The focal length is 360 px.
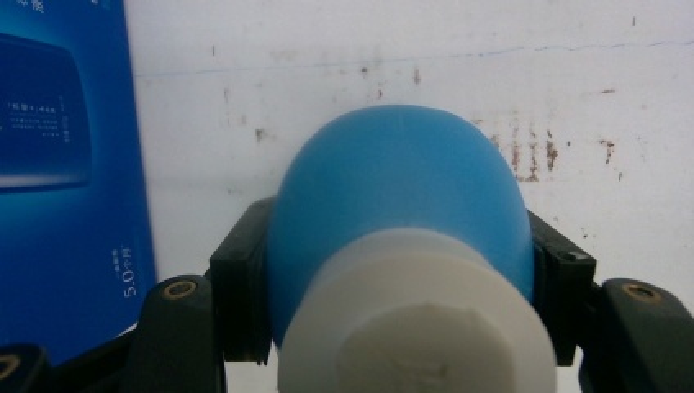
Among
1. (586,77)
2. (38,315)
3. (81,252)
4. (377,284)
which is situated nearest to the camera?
(377,284)

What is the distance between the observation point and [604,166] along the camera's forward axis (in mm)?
216

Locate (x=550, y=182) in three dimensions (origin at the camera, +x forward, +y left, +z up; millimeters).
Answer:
(219, -126, 9)

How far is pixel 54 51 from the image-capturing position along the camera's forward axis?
0.17 m

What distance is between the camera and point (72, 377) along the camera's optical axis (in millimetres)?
61

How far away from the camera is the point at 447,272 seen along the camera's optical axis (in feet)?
0.18

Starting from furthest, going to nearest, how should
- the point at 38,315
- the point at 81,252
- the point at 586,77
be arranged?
the point at 586,77 > the point at 81,252 > the point at 38,315

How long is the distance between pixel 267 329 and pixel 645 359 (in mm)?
69

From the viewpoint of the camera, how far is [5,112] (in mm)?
145

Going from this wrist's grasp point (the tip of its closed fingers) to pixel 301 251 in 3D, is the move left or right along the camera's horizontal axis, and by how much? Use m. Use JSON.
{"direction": "left", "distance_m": 0.019}

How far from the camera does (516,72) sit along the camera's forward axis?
21.0 centimetres

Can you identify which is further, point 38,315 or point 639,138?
point 639,138

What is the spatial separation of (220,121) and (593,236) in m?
0.25

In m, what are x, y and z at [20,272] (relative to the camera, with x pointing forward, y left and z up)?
(0.150, 0.139, -0.032)

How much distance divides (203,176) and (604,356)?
0.733 ft

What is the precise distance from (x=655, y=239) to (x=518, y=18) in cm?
16.2

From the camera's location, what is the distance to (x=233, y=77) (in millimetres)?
221

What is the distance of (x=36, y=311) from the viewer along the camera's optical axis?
157 mm

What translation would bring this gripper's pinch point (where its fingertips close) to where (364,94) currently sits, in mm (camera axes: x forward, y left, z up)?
(104, -1, 70)

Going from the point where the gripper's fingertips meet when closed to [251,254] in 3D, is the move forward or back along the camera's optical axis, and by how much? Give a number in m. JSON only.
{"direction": "back", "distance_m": 0.037}

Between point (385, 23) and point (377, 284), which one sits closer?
point (377, 284)

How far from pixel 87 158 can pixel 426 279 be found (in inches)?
7.94

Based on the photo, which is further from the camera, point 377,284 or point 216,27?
point 216,27

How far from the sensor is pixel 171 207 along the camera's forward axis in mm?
237

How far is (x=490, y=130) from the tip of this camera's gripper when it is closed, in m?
0.14

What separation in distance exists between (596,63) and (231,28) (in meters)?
0.22

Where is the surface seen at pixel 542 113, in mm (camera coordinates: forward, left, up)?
(213, -118, 50)
